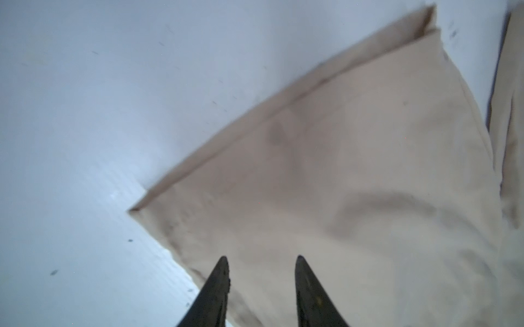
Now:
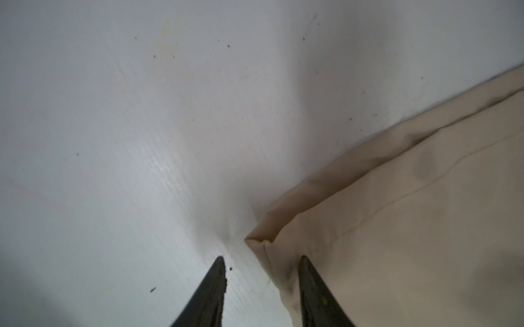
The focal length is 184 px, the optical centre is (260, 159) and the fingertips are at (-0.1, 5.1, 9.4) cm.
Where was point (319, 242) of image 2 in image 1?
[194, 207]
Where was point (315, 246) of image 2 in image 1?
[191, 210]
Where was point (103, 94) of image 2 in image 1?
out of view
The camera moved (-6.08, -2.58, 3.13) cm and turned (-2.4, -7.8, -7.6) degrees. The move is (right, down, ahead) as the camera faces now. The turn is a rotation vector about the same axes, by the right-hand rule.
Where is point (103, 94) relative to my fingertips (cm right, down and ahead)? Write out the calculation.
Match in image 1: out of view, so can't triangulate
Depth ≈ 8.8 cm
Right of the camera ≈ -7.6 cm
Down from the camera ≈ -2.9 cm
Offset = (right, down, depth) - fingertips = (-7.6, -2.9, 8.8) - (-0.1, 5.1, 9.4) = (-7.5, -8.0, -0.6) cm
Between the fingers? no
